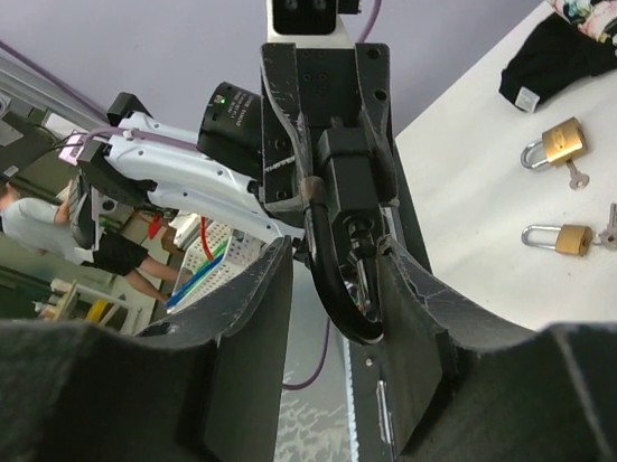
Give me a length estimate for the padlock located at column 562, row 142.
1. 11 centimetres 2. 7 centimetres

2

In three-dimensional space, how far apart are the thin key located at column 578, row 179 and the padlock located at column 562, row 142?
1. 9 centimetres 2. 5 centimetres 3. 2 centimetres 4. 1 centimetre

2

